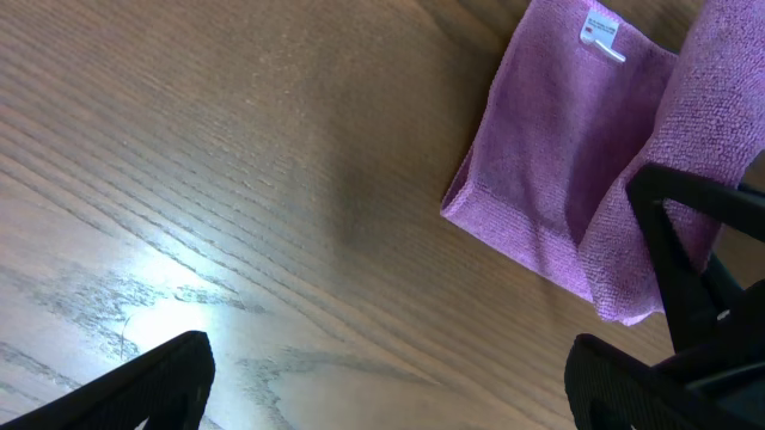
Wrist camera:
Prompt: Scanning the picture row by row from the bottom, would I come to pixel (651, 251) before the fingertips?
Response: No.

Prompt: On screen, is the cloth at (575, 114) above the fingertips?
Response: Yes.

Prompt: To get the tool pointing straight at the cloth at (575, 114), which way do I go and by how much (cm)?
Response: Shift 10.7cm right and 2.8cm up.

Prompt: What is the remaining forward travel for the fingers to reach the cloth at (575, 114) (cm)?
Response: Close to 14.8cm.

